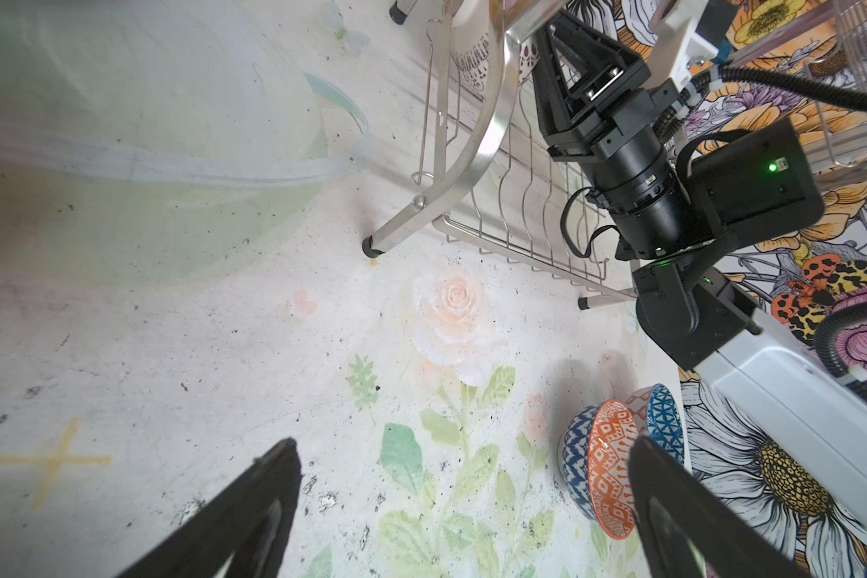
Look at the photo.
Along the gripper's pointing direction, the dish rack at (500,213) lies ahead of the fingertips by 304 millimeters.
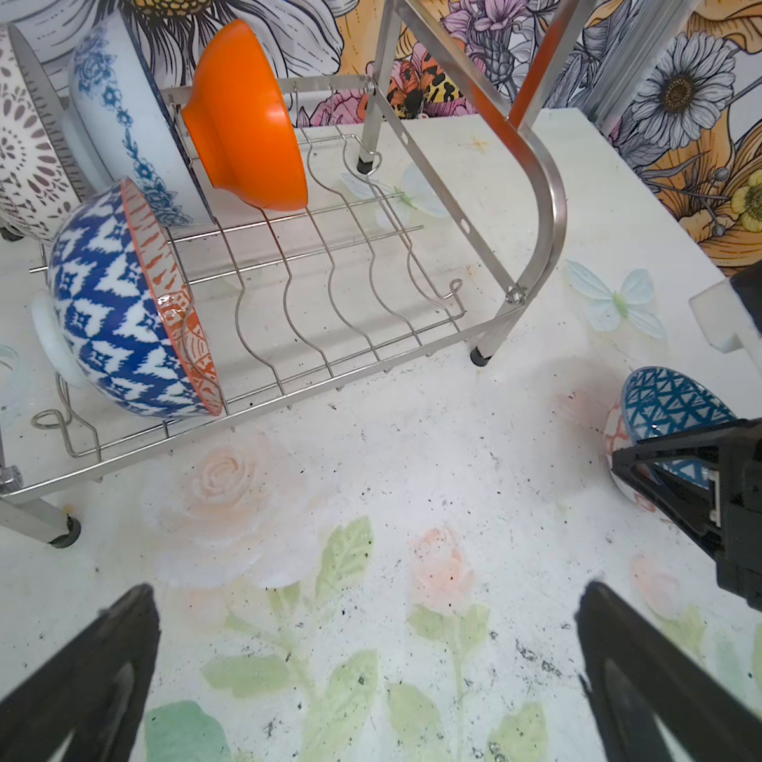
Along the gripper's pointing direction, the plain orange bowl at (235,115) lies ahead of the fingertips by 230 millimeters.
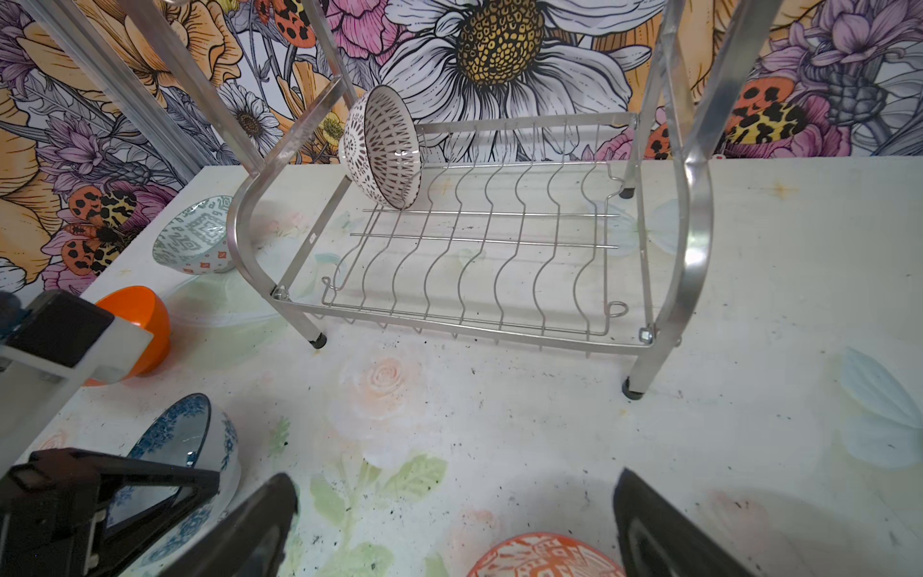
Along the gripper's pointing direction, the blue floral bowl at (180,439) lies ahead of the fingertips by 145 millimeters.
